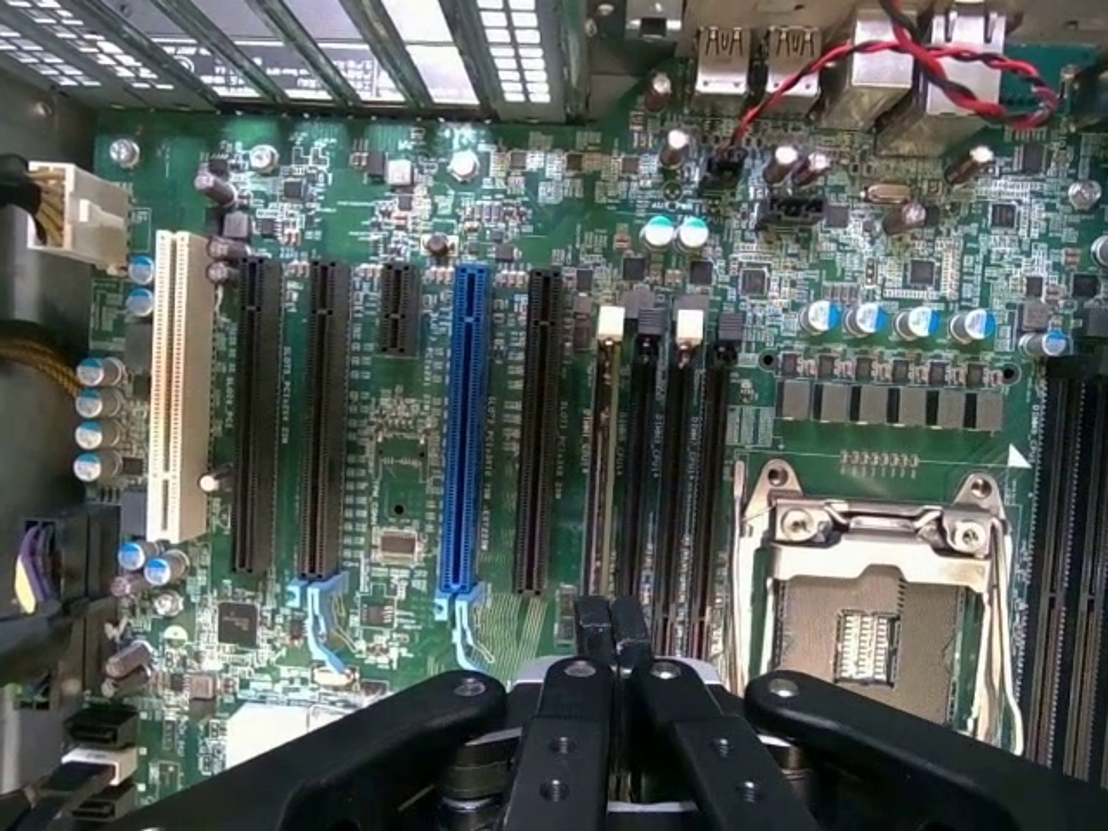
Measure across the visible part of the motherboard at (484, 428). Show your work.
Actual span ≈ 27.3 cm
Edge pixels: (86, 451), (1047, 396)
Span in the image = √((1047 − 86)² + (451 − 396)²) = 963 px
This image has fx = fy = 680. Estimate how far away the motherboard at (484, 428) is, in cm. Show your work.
Depth = focal length × actual span / span in the image = 680 × 27.3 / 963 = 19.3 cm
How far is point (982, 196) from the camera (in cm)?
18.6
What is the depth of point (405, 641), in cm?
19.9
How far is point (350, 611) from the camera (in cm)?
20.0
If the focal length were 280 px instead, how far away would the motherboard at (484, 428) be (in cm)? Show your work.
Depth = focal length × actual span / span in the image = 280 × 27.3 / 963 = 7.9 cm
